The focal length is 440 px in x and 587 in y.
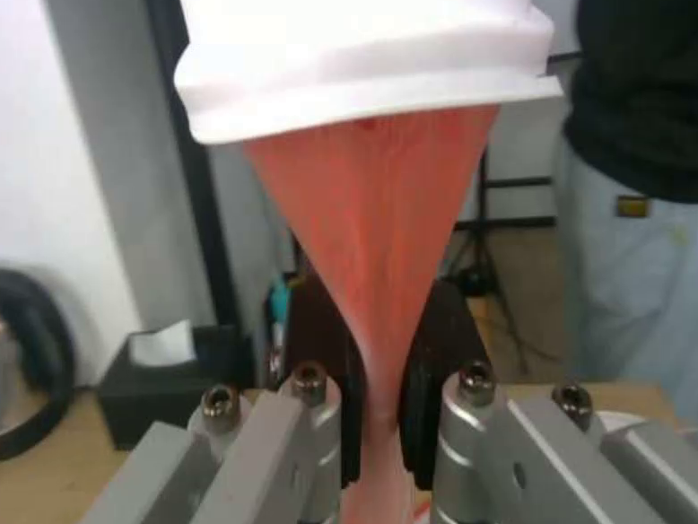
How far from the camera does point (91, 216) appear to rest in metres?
0.66

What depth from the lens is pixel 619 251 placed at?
830 mm

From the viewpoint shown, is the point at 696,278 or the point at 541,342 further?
the point at 541,342

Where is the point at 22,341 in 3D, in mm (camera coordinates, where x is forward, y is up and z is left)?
(677, -97, 533)

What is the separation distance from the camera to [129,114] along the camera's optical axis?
0.69 metres

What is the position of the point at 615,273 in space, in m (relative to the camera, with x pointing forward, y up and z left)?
(0.850, -0.017, -0.510)

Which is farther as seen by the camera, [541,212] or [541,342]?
[541,212]

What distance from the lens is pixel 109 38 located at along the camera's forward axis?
0.65 metres

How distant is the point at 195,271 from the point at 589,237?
785mm

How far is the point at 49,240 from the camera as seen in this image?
694mm

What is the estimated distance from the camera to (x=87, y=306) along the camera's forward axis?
73.7cm

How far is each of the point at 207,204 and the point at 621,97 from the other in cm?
72.9

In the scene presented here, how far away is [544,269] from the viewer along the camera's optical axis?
244.0 cm

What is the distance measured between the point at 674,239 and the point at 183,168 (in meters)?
0.86

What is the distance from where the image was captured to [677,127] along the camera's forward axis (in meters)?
0.72

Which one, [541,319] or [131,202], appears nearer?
[131,202]

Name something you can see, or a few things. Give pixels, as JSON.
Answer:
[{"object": "cup", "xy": [373, 228]}]

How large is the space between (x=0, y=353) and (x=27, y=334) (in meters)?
0.04
